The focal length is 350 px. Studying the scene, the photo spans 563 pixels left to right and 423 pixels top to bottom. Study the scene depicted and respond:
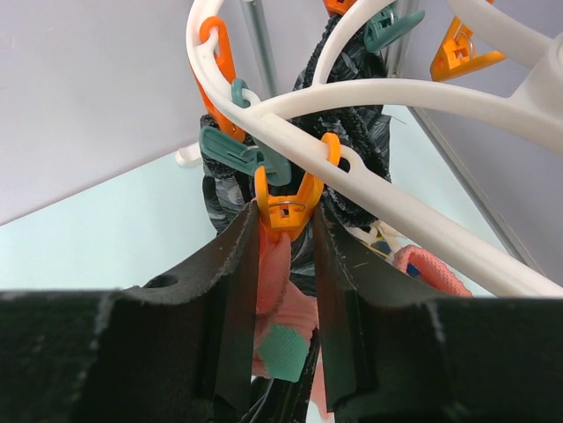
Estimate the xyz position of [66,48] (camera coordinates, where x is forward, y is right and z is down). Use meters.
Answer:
(0.388, -0.250, -0.188)

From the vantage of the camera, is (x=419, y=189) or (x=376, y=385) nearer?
(x=376, y=385)

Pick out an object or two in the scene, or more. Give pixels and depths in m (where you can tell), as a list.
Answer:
- orange peg (286, 208): 0.150 m
- hanger (396, 91)

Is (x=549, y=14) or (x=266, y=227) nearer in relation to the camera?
(x=266, y=227)

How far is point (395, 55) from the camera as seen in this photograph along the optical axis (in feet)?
1.875

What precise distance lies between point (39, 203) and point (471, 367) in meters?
0.695

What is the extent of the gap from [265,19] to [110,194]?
0.392 metres

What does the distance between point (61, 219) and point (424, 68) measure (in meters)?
0.679

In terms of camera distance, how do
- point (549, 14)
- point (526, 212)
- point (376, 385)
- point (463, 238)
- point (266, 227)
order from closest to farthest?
point (376, 385) → point (463, 238) → point (266, 227) → point (549, 14) → point (526, 212)

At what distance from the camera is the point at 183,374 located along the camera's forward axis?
0.182ft

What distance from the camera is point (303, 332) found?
16.7 centimetres

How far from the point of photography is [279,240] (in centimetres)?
15.4

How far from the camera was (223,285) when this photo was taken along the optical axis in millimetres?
76

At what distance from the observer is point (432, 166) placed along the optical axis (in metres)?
0.561

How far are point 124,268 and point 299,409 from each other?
476 mm

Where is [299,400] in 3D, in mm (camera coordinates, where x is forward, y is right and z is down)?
(158, 6, 86)

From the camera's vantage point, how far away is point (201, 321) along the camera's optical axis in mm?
62

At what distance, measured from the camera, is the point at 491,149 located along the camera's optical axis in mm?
493
